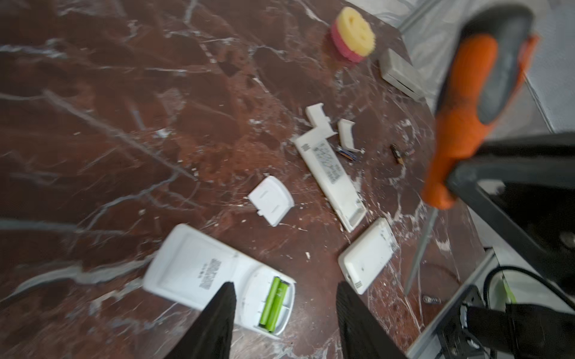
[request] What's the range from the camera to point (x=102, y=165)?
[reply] approximately 181 mm
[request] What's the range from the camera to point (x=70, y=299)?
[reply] approximately 151 mm
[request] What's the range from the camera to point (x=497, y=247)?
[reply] approximately 586 mm
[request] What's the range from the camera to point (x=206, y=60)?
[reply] approximately 265 mm
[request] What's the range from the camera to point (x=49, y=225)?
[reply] approximately 155 mm
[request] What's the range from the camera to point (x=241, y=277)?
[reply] approximately 203 mm
